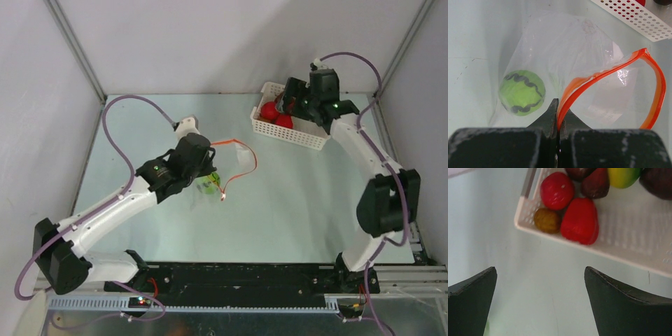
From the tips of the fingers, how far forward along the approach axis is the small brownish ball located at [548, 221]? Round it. 7 inches.
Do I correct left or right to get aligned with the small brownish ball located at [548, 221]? Right.
